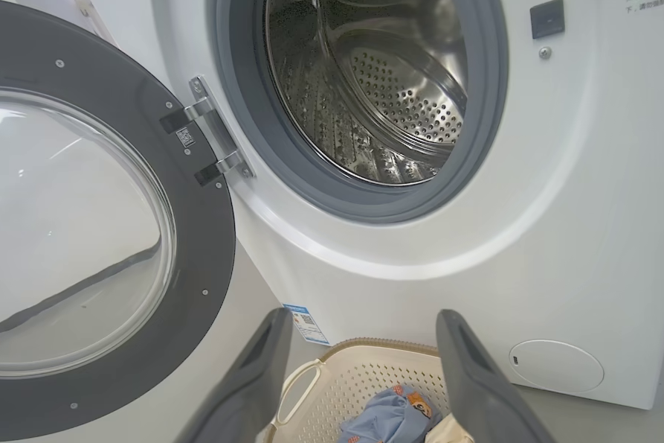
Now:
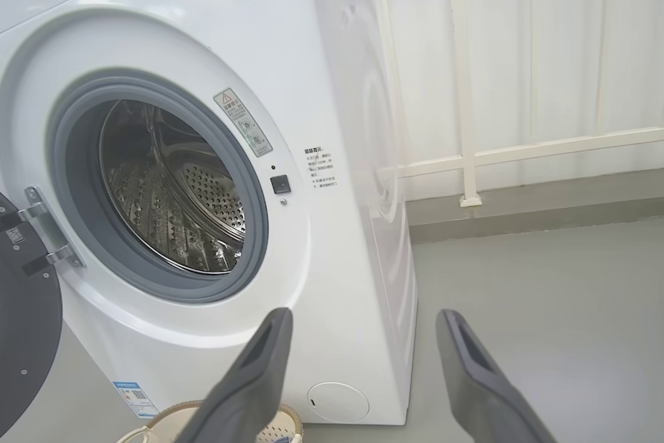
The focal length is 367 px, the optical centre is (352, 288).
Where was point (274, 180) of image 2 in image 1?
[535, 13]
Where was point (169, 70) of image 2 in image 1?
out of view
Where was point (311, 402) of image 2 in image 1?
[513, 359]
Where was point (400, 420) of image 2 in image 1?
[647, 402]
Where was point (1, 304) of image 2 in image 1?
[178, 219]
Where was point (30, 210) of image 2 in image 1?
[196, 107]
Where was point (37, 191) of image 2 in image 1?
[202, 83]
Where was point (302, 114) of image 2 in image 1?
out of view
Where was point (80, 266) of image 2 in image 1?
[250, 177]
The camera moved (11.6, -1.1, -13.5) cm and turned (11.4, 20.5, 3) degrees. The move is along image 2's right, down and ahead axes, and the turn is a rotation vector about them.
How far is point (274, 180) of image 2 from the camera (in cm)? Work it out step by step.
Same point in image 1: (535, 13)
Lens distortion: small
Without the rotation = (535, 13) rotated by (-11.4, -20.5, -3) degrees = (370, 127)
Parallax in x = 370 - 274 = 96 px
Pixels from centre = 370 - 352 = 18 px
Depth = (focal length * move right - pixels from centre * move ahead) / parallax = (367 * 11.6 - 18 * (-13.5)) / 96 = (4257.2 - (-243)) / 96 = 4500.2 / 96 = 46.9 cm
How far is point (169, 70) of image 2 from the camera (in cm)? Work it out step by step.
Same point in image 1: out of view, so can't triangulate
Depth by eye ≈ 41.5 cm
